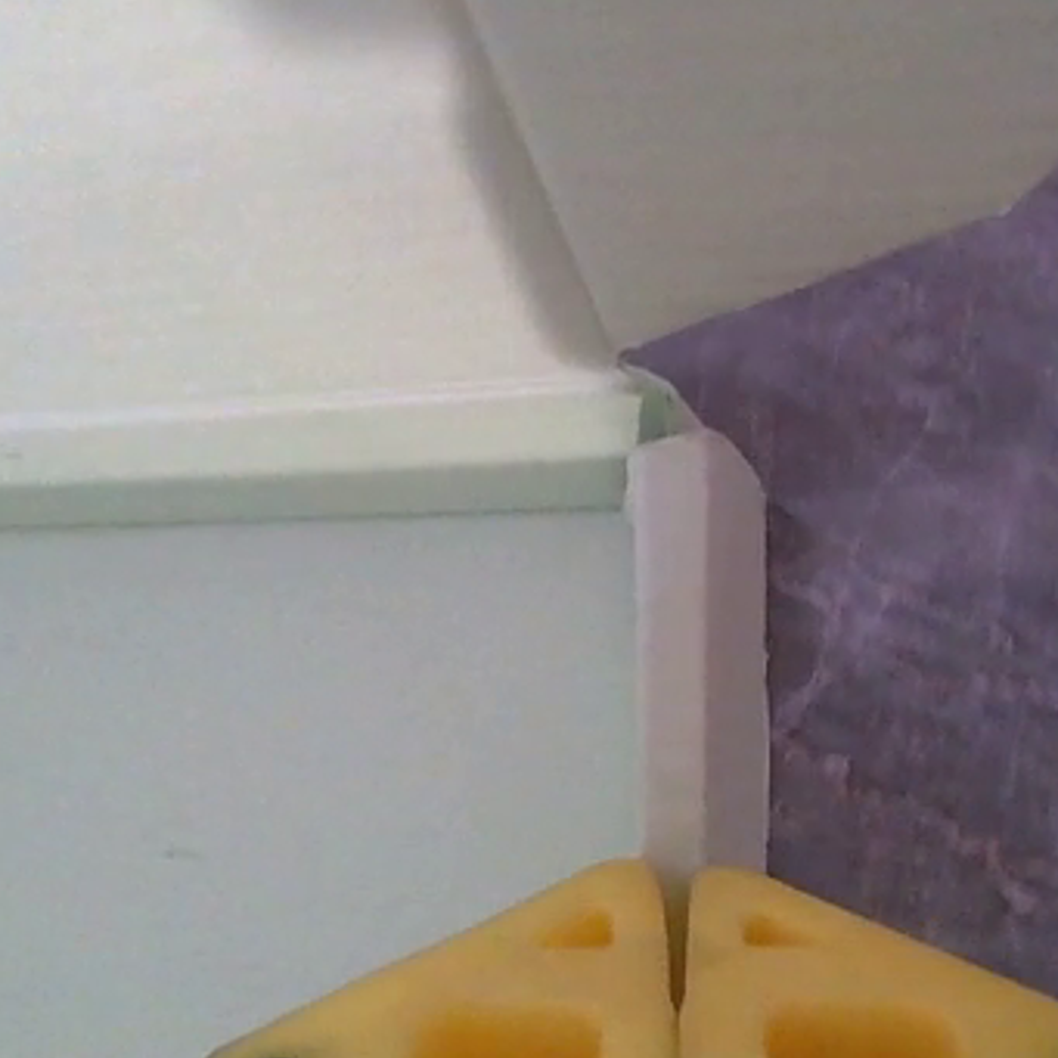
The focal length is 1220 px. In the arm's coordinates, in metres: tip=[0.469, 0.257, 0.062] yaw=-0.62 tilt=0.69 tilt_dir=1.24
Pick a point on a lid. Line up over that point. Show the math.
Lid: at (94, 110)
Where the gripper would land: (767, 867)
Offset right in the image ≈ -0.091 m
Offset up in the image ≈ 0.096 m
Image right, in the arm's axes = (cos(yaw), sin(yaw)) = (cos(-0.62), sin(-0.62)) = (0.814, -0.581)
Image up, in the arm's axes = (-sin(yaw), cos(yaw)) = (0.581, 0.814)
Move = offset right × image right + offset up × image up = -0.091 × (0.814, -0.581) + 0.096 × (0.581, 0.814) = (-0.018, 0.131) m
Goal = tip + move = (0.469, 0.257) + (-0.018, 0.131) = (0.451, 0.388) m
Distance to move = √((-0.018)² + 0.131²) = 0.132 m
Lined up before moving (within 0.02 m)? 0.132 ≥ 0.02, so no
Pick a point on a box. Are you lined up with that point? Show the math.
Box: at (206, 147)
Where the gripper would land: (767, 867)
Offset right in the image ≈ -0.073 m
Offset up in the image ≈ 0.090 m
Image right, in the arm's axes = (cos(yaw), sin(yaw)) = (cos(-0.62), sin(-0.62)) = (0.814, -0.581)
Image up, in the arm's axes = (-sin(yaw), cos(yaw)) = (0.581, 0.814)
Move = offset right × image right + offset up × image up = -0.073 × (0.814, -0.581) + 0.090 × (0.581, 0.814) = (-0.007, 0.116) m
Goal = tip + move = (0.469, 0.257) + (-0.007, 0.116) = (0.462, 0.373) m
Distance to move = √((-0.007)² + 0.116²) = 0.116 m
Lined up (within 0.02 m)? 0.116 ≥ 0.02, so no
